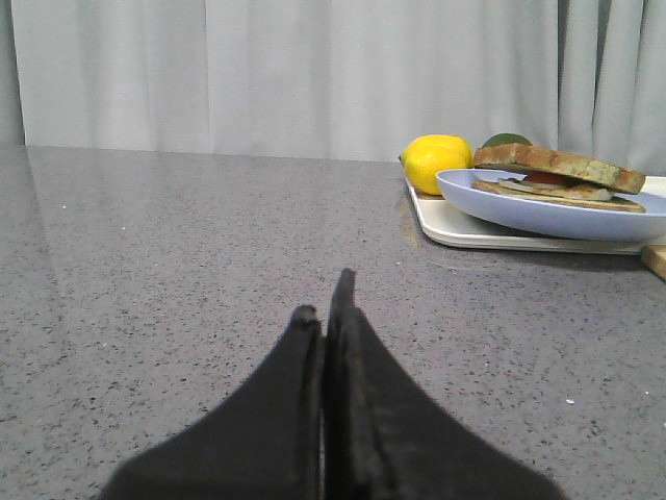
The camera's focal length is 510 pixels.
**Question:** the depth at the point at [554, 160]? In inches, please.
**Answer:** Estimated at 18.1 inches.

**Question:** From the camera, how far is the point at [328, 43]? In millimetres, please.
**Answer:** Somewhere near 730 millimetres.

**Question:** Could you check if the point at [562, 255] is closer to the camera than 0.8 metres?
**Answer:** yep

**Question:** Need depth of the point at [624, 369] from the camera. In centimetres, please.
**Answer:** It's about 28.7 centimetres away.

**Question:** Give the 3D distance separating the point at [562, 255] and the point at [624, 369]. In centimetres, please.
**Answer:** Estimated: 17.0 centimetres.

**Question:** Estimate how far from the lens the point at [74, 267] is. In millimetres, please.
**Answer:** Roughly 391 millimetres.

